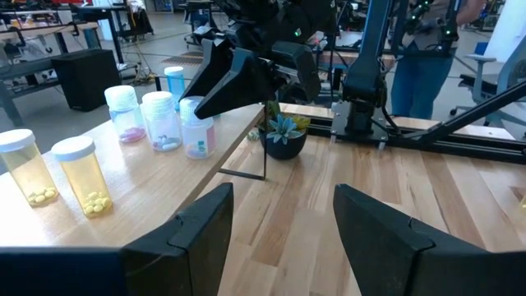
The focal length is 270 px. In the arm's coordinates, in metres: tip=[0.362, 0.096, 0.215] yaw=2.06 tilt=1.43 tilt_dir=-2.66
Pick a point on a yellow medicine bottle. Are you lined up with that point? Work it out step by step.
Yellow medicine bottle: pixel (74, 150)
Where the gripper would land if lowered vertically: below the image
Gap right in the image ≈ -0.147 m
Gap up in the image ≈ 0.079 m
Image right, in the arm's axes = (cos(yaw), sin(yaw)) = (cos(2.06), sin(2.06)) = (-0.470, 0.883)
Image up, in the arm's axes = (-sin(yaw), cos(yaw)) = (-0.883, -0.470)
Move = gap right · image right + gap up · image up = -0.147 · (-0.470, 0.883) + 0.079 · (-0.883, -0.470) = (-0.001, -0.167) m
Target = tip + move = (0.362, 0.096) + (-0.001, -0.167) = (0.361, -0.071) m
Distance to move = √((-0.001)² + (-0.167)²) = 0.167 m
Lined up (within 0.02 m)? 0.167 ≥ 0.02, so no
